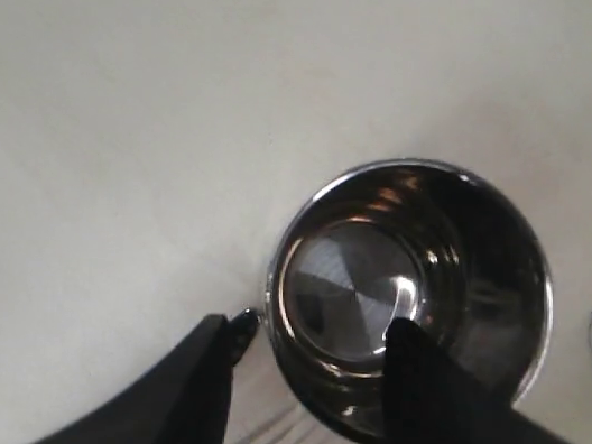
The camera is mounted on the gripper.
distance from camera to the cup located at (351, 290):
20.5 centimeters
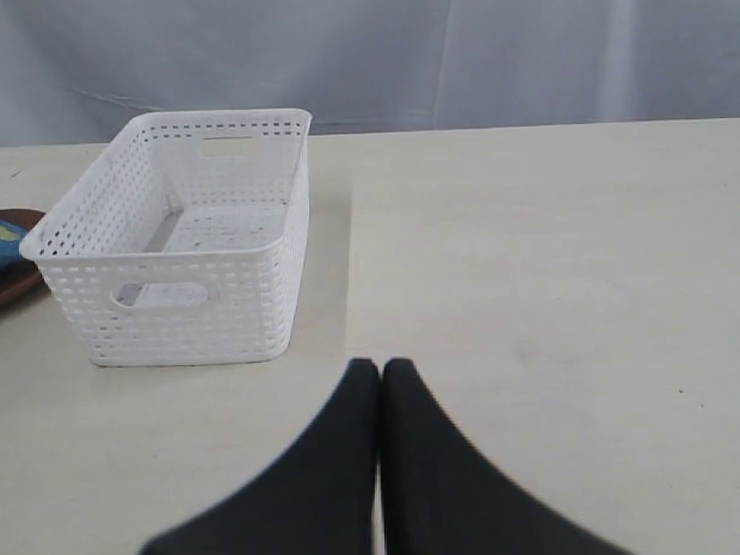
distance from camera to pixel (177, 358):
37.8 centimeters
